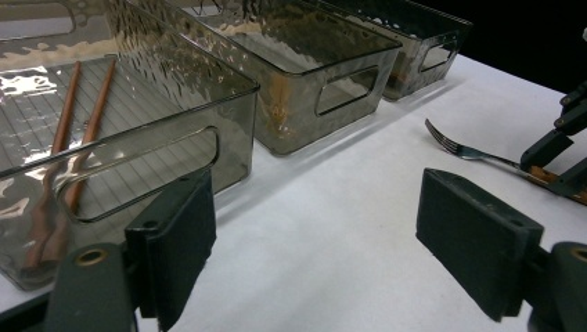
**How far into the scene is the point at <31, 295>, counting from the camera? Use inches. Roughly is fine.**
6in

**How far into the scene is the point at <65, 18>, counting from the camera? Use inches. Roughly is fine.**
12in

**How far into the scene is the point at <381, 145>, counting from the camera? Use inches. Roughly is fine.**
11in

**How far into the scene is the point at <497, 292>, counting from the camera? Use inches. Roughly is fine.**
3in

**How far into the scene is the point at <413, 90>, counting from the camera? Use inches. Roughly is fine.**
15in

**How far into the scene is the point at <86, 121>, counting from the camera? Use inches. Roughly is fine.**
10in

